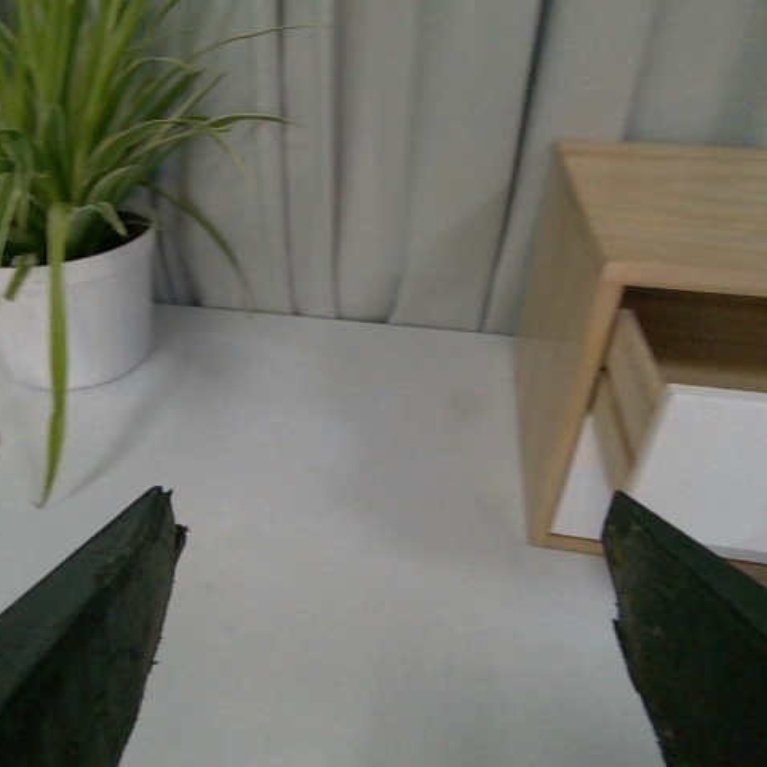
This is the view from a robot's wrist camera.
### Is the drawer at [713, 398] to the gripper's left or to its right?
right

### How far must the end effector move forward until its tips are level with the drawer at [713, 398] in meters? Just the number.
0.133

